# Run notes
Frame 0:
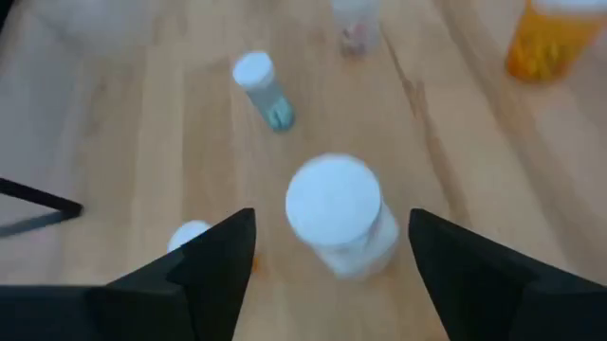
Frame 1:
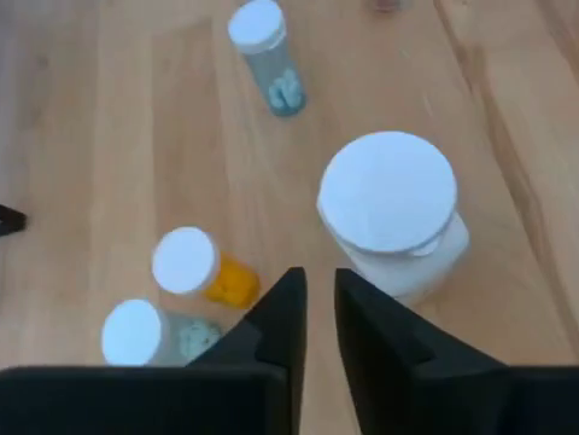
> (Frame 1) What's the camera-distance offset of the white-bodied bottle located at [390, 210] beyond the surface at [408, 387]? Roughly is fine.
5 cm
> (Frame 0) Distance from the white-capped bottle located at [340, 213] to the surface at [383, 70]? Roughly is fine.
16 cm
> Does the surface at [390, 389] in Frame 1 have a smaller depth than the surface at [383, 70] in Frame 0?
yep
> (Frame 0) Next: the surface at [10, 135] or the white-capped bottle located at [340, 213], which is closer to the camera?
the white-capped bottle located at [340, 213]
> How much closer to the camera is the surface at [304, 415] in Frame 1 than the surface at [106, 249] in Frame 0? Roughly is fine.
7 cm
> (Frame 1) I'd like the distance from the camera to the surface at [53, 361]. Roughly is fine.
21 cm
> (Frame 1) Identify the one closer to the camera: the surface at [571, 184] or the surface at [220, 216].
the surface at [571, 184]
